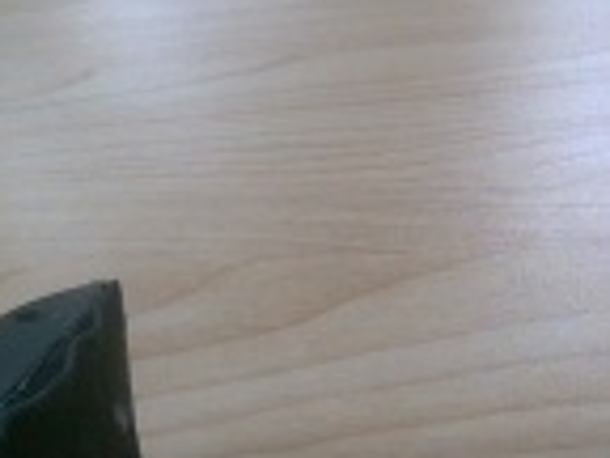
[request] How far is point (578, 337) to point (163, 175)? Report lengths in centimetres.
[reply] 12.0
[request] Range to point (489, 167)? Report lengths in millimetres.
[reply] 222
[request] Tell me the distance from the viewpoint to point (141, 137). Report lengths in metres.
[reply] 0.264
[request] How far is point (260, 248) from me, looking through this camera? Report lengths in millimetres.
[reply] 213
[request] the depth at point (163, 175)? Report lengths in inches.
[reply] 9.7
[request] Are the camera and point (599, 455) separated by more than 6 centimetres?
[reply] Yes
